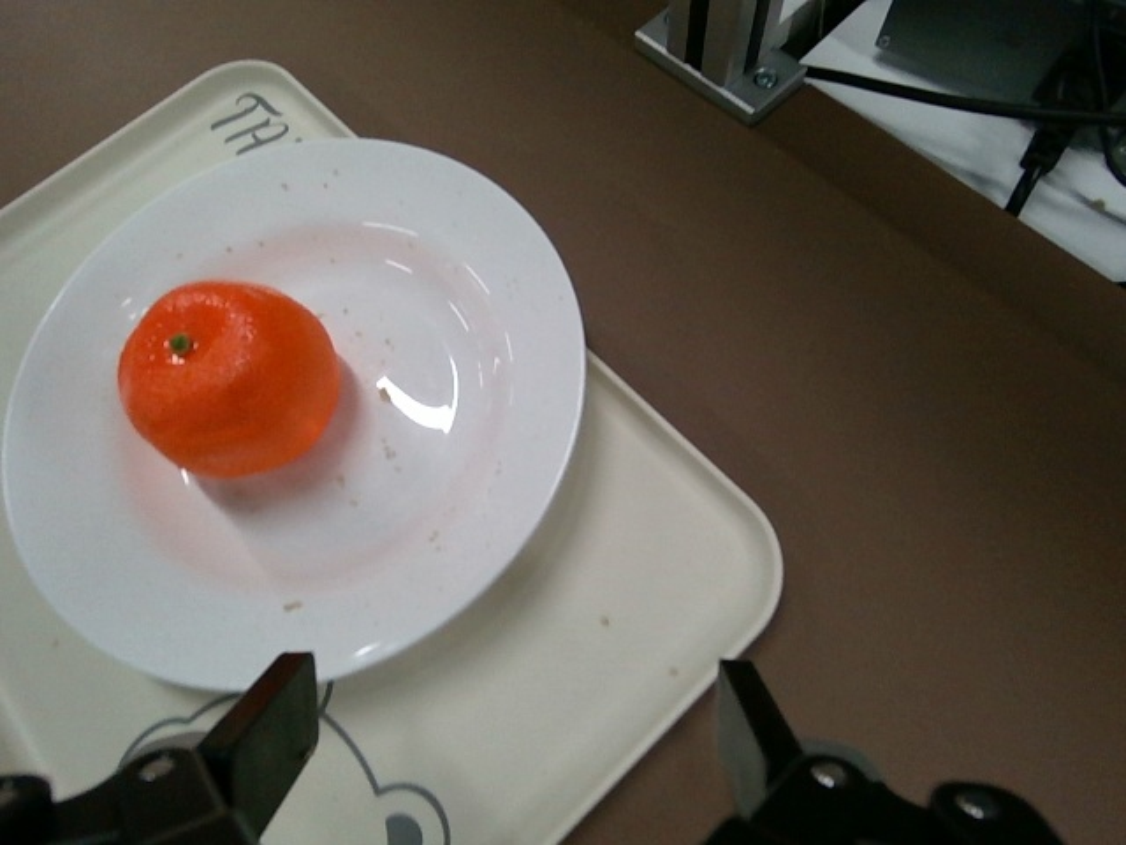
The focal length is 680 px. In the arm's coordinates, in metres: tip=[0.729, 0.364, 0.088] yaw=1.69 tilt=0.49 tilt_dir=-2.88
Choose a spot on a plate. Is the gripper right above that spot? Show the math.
Plate: at (338, 555)
Going straight down, the gripper lands at: (554, 678)
Gap right in the picture ≈ -0.085 m
Gap up in the picture ≈ 0.046 m
Picture right, in the arm's axes = (cos(yaw), sin(yaw)) = (cos(1.69), sin(1.69)) = (-0.119, 0.993)
Picture up, in the arm's axes = (-sin(yaw), cos(yaw)) = (-0.993, -0.119)
Move = gap right · picture right + gap up · picture up = -0.085 · (-0.119, 0.993) + 0.046 · (-0.993, -0.119) = (-0.036, -0.090) m
Target = tip + move = (0.729, 0.364) + (-0.036, -0.090) = (0.693, 0.274) m
Distance to move = √((-0.036)² + (-0.090)²) = 0.097 m
Lined up (within 0.02 m)? 0.097 ≥ 0.02, so no
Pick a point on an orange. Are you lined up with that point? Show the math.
Orange: at (229, 368)
Going straight down, the gripper lands at: (554, 678)
Gap right in the picture ≈ -0.106 m
Gap up in the picture ≈ 0.099 m
Picture right, in the arm's axes = (cos(yaw), sin(yaw)) = (cos(1.69), sin(1.69)) = (-0.119, 0.993)
Picture up, in the arm's axes = (-sin(yaw), cos(yaw)) = (-0.993, -0.119)
Move = gap right · picture right + gap up · picture up = -0.106 · (-0.119, 0.993) + 0.099 · (-0.993, -0.119) = (-0.086, -0.117) m
Target = tip + move = (0.729, 0.364) + (-0.086, -0.117) = (0.643, 0.247) m
Distance to move = √((-0.086)² + (-0.117)²) = 0.145 m
Lined up (within 0.02 m)? 0.145 ≥ 0.02, so no
